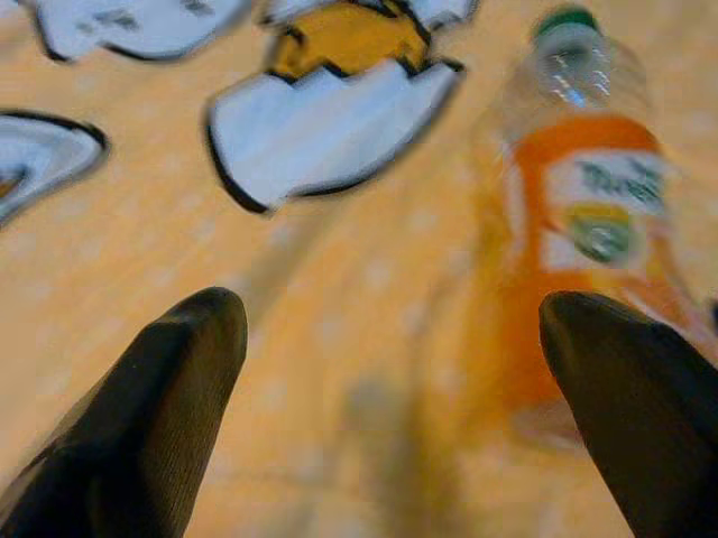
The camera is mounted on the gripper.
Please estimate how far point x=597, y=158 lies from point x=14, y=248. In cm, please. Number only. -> 25.0
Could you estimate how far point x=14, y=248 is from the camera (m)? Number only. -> 0.209
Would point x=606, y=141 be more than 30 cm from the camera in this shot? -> No.
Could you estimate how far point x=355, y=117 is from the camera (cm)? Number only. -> 23.8
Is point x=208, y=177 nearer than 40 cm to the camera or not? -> Yes.
